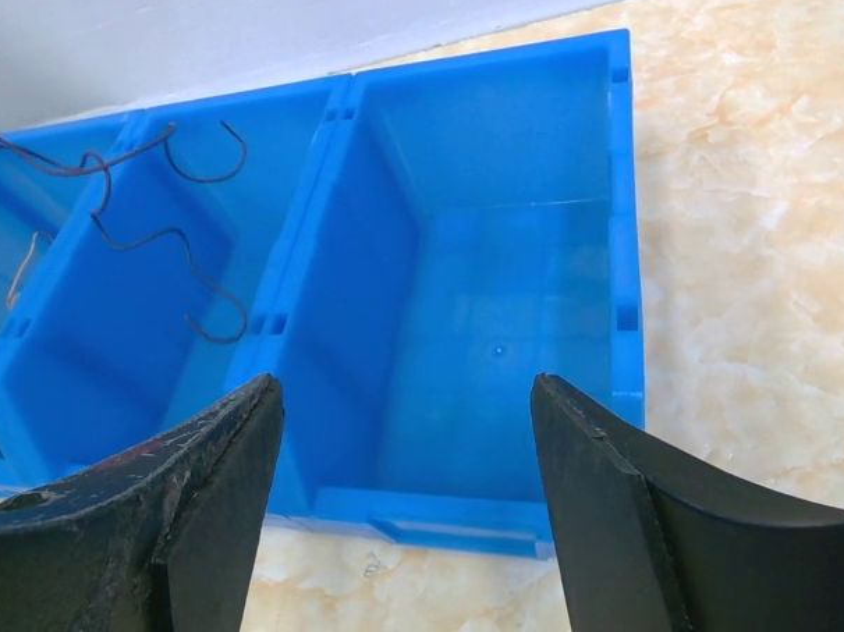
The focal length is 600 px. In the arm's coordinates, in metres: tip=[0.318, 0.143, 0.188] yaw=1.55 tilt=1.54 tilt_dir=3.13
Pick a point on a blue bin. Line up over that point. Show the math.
Blue bin: pixel (492, 60)
Spot straight below the gripper: (505, 535)
Error right in the image ≈ 0.026 m, after correcting for the viewing angle (in raw pixels, the point is left of the landing spot)
Error up in the image ≈ 0.223 m
Image right, in the arm's axes = (cos(yaw), sin(yaw)) = (cos(1.55), sin(1.55)) = (0.021, 1.000)
Image up, in the arm's axes = (-sin(yaw), cos(yaw)) = (-1.000, 0.021)
Move = error right × image right + error up × image up = 0.026 × (0.021, 1.000) + 0.223 × (-1.000, 0.021) = (-0.222, 0.031) m
New position = tip + move = (0.318, 0.143) + (-0.222, 0.031) = (0.096, 0.174) m
Length of the move = √((-0.222)² + 0.031²) = 0.224 m
Lined up already (within 0.02 m)? 0.224 ≥ 0.02, so no
